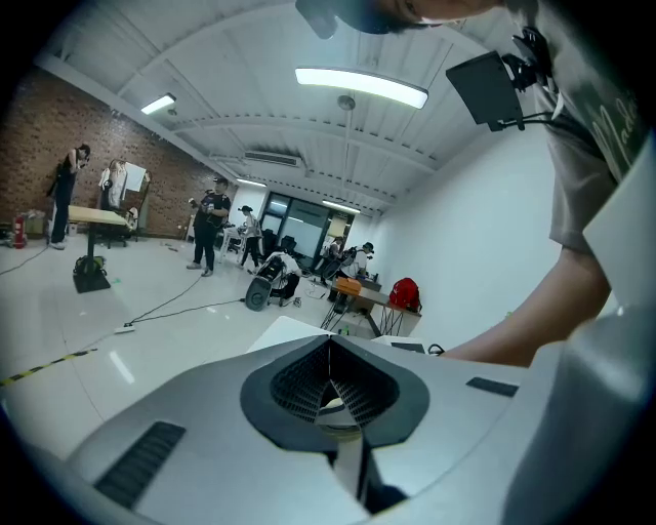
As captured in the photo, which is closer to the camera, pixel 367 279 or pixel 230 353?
pixel 230 353

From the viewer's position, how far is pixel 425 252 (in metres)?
1.728

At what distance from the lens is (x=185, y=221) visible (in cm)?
339.3

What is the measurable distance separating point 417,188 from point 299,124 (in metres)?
2.269

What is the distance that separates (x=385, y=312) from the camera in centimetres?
225.6

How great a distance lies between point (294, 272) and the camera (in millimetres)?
2337

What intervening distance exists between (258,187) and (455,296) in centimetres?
501.3

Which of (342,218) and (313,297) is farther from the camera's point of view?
(342,218)

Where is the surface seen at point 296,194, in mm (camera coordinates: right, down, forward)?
(-855, -1914, 4158)

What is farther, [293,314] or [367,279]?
[367,279]

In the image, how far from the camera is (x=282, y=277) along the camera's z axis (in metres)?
2.077

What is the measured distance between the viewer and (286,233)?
4.288 meters

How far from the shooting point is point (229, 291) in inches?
80.51

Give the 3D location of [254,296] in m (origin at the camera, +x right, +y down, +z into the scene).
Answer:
(-0.944, 0.458, 1.904)

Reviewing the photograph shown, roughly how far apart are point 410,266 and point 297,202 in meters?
3.440

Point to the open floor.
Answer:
(103, 308)

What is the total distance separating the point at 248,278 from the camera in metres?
2.885

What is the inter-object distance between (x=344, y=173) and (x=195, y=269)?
353.5 centimetres
